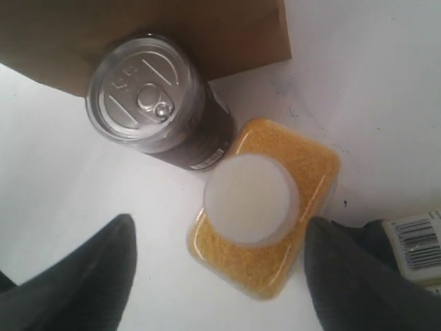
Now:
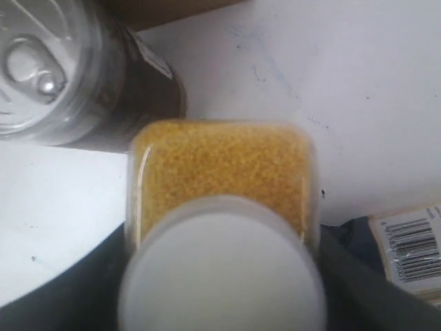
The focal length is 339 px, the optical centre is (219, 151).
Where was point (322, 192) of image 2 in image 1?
[345, 201]
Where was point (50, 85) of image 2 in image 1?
[164, 111]
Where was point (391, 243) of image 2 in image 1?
[399, 238]
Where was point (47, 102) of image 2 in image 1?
[160, 121]
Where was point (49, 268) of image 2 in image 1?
hidden
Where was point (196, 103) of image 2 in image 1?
hidden
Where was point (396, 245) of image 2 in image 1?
[404, 240]
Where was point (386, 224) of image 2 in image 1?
[395, 224]
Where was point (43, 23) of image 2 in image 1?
[161, 74]
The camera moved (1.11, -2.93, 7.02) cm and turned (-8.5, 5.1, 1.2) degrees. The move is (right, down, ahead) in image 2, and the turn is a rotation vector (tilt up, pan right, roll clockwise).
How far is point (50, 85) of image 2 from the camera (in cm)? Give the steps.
Same point in image 1: (164, 111)
Lens distortion: small
Without the rotation = (164, 111) rotated by (8.5, -5.1, -1.2) degrees = (129, 59)
Disparity in x = 129 - 50 = 79 px
Pixels from centre = 129 - 219 = -90 px
Depth = (focal length * move right - pixels from centre * move ahead) / disparity = (339 * 1.11 - (-90) * 7.02) / 79 = (376.29 - (-631.8)) / 79 = 1008.09 / 79 = 12.8 cm
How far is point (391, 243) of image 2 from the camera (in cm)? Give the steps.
Same point in image 1: (399, 238)
Lens distortion: small
Without the rotation = (399, 238) rotated by (8.5, -5.1, -1.2) degrees = (359, 180)
Disparity in y = 180 - 243 = -63 px
Pixels from centre = 180 - 151 = 29 px
Depth = (focal length * move down - pixels from centre * move ahead) / disparity = (339 * (-2.93) - 29 * 7.02) / (-63) = (-993.27 - 203.58) / (-63) = -1196.85 / (-63) = 19.0 cm
